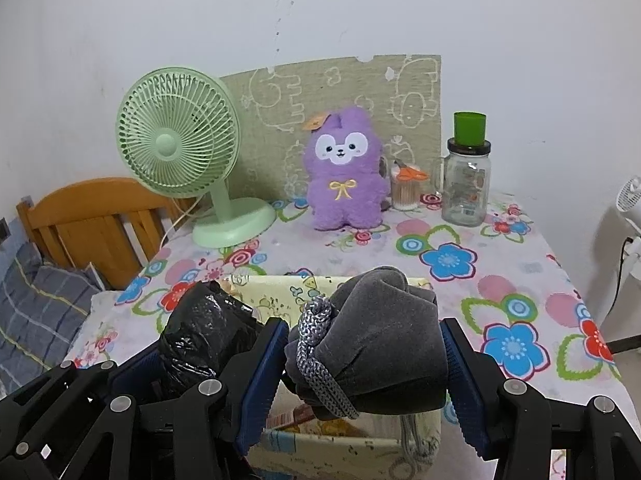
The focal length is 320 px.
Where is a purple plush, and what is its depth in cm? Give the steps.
Position in the image: (347, 172)
Endpoints: (308, 176), (380, 164)
Size in the image = √((380 − 308)² + (176 − 164)²) = 73 px
Physical size ≈ 12.7 cm
Depth = focal length × physical size ÷ size in the image = 320 × 12.7 ÷ 73 = 55.7 cm
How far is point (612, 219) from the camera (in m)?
0.65
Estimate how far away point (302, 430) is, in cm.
19.7
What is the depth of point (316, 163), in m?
0.54
